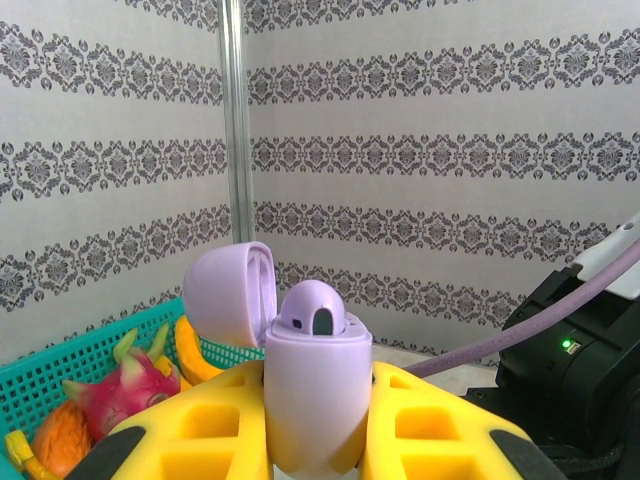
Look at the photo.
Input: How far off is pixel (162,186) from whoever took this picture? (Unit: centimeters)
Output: 68.5 cm
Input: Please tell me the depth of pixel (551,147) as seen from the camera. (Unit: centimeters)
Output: 59.6 cm
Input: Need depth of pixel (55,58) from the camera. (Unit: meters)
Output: 0.506 m
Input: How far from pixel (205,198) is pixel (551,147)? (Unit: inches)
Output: 24.1 in
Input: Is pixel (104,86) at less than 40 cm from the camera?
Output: no
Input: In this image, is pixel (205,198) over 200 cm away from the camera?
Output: no
